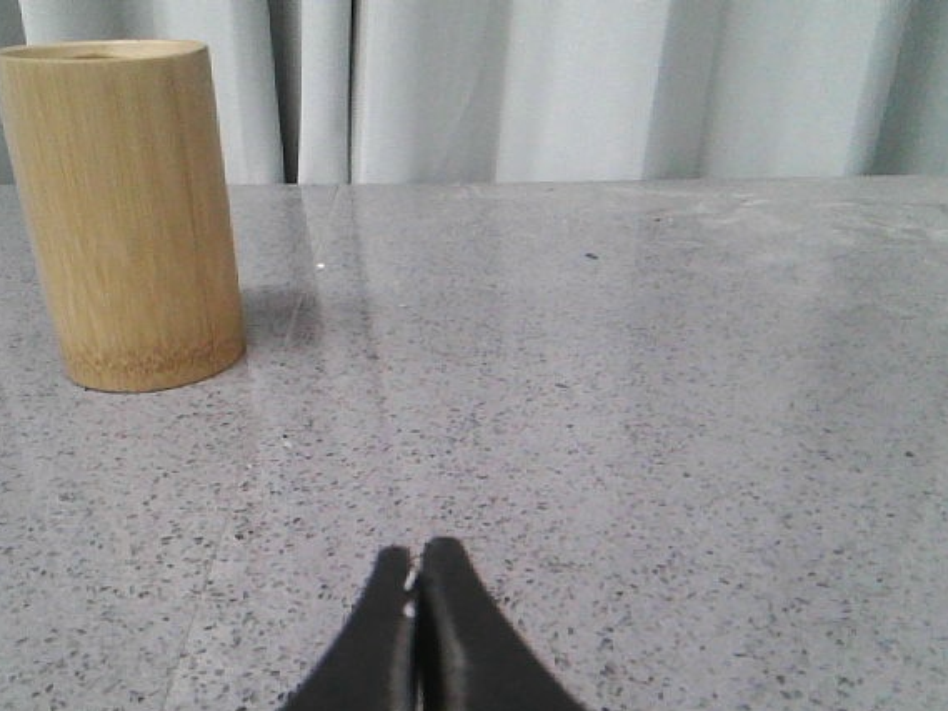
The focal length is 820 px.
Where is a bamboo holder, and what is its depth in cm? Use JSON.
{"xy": [110, 120], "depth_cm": 28.9}
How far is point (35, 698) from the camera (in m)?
0.199
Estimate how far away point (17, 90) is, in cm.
28.1
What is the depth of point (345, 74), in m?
0.634
